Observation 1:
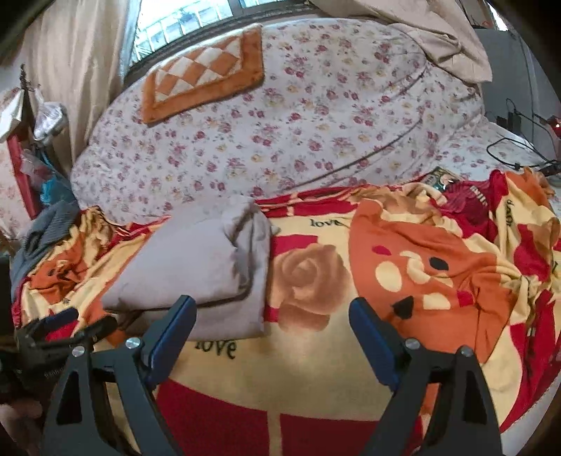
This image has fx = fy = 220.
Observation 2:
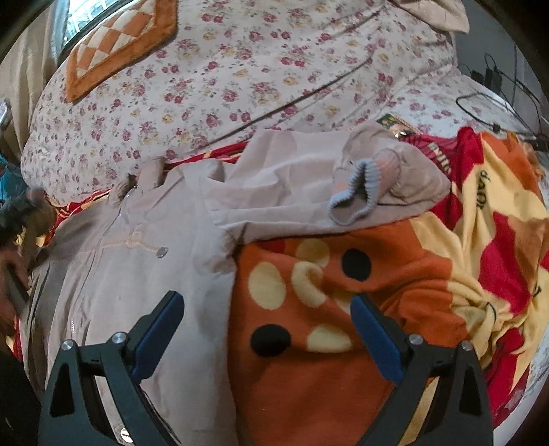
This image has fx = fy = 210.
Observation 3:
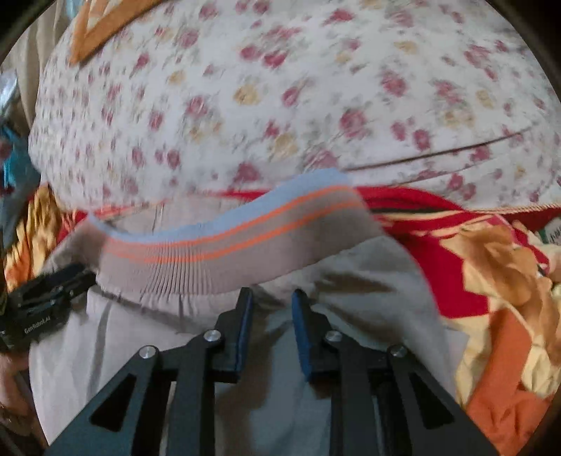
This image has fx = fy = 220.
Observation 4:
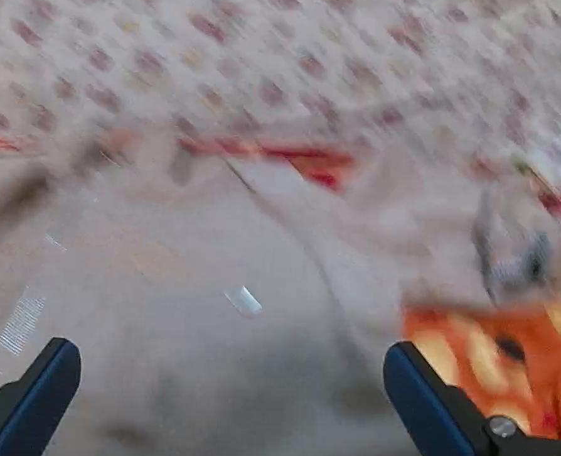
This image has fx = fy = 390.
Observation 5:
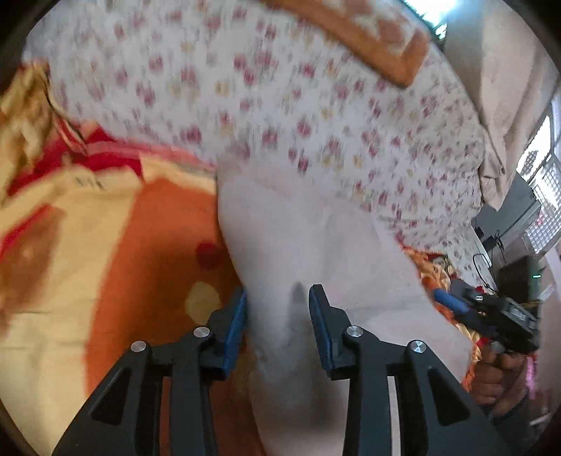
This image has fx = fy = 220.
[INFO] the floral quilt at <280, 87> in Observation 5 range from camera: 28 cm.
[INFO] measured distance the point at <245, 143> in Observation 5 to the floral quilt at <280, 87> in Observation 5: 11 cm.
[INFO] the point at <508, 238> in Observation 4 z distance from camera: 26 cm.
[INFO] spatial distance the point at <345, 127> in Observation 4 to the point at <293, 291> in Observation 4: 27 cm.
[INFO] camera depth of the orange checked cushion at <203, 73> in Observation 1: 44 cm.
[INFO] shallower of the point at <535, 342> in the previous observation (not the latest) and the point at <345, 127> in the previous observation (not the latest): The point at <535, 342> in the previous observation (not the latest).
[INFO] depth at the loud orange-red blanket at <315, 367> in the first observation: 16 cm.
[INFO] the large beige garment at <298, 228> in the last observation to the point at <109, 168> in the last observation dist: 24 cm.
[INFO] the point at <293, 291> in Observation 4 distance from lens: 25 cm.
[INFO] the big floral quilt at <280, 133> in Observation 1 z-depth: 47 cm.
